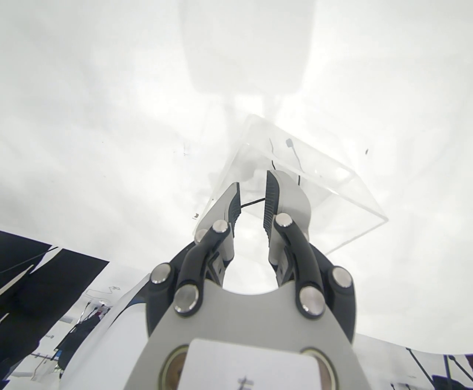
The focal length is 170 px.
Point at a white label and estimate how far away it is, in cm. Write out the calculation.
Location: (214, 365)
Endpoints: (184, 364), (317, 364)
Size in the image = 317 - 184 = 133 px
Physical size ~ 3.7 cm
Distance = focal length * physical size / size in the image = 170 * 3.7 / 133 = 4.7 cm
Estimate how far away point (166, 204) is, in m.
0.18
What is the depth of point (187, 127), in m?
0.12
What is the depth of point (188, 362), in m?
0.04
